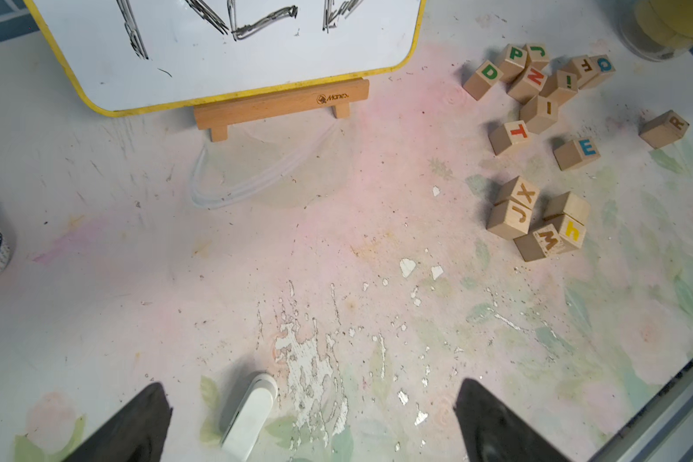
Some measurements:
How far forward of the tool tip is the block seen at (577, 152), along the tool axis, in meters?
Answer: Around 0.300 meters.
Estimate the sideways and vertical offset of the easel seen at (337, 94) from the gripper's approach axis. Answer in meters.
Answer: Right: 0.028 meters / up: 0.053 meters.
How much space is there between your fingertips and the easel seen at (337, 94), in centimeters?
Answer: Around 28.9 centimeters.
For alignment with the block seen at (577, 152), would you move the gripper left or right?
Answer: Right.
